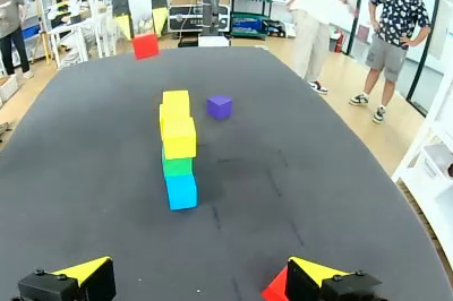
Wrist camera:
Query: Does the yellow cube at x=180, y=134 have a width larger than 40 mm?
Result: No.
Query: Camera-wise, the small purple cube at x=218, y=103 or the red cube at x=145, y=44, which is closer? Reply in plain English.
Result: The small purple cube at x=218, y=103 and the red cube at x=145, y=44 differ in depth, and the closer of them is the red cube.
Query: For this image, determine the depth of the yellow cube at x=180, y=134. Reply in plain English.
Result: The yellow cube at x=180, y=134 lies at roughly 217 mm from the camera.
